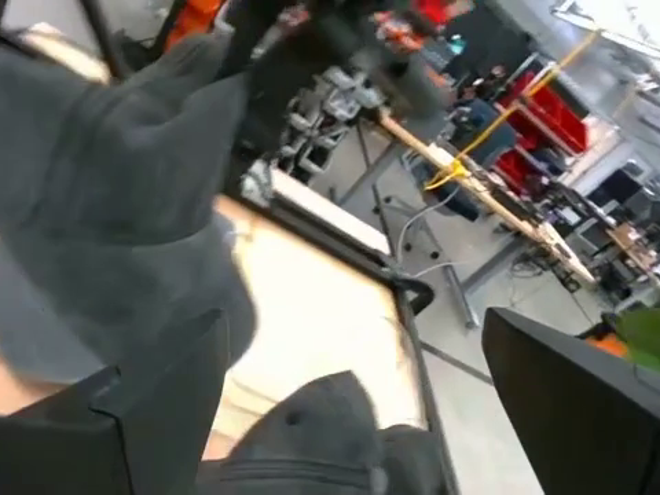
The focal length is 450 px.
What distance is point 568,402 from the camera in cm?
7.8

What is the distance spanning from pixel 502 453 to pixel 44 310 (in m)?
2.648

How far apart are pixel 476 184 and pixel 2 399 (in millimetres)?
2669

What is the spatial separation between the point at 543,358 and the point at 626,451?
0.020 m

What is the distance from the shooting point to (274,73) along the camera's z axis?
231 millimetres

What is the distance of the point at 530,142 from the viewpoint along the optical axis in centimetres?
546.9

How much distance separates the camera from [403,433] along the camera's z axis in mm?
360

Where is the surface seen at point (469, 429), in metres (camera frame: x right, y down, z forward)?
(0.748, 0.982, 2.422)

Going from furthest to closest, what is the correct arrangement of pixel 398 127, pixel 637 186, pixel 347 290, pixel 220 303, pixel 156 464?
pixel 637 186 > pixel 398 127 > pixel 347 290 > pixel 220 303 > pixel 156 464

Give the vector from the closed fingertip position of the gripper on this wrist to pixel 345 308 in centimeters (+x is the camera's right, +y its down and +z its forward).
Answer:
(1.8, 7.6, 59.0)

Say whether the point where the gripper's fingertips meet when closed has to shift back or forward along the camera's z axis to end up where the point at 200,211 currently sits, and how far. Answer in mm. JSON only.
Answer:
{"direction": "forward", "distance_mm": 100}

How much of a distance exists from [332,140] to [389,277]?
1.758m

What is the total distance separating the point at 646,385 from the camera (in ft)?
0.225

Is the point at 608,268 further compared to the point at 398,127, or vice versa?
the point at 608,268

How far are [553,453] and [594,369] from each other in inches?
0.78

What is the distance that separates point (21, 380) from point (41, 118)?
0.893 feet

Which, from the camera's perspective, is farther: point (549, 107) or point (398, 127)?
point (549, 107)

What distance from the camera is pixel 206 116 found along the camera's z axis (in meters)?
0.201

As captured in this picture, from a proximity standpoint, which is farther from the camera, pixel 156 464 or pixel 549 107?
pixel 549 107

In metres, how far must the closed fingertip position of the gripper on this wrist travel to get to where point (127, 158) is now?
0.117

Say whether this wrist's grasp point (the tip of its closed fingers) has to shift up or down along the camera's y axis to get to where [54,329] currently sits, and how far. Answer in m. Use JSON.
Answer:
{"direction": "down", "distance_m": 0.047}

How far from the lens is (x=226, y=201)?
694 millimetres

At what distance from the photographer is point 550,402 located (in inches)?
3.25

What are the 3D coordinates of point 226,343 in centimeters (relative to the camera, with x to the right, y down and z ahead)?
(-2.5, 2.3, 10.5)

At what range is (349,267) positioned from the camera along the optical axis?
80.0 centimetres

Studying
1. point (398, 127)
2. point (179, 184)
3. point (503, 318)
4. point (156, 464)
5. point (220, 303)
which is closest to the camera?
point (156, 464)

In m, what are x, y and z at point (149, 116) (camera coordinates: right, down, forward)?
(-0.074, -0.054, 0.179)
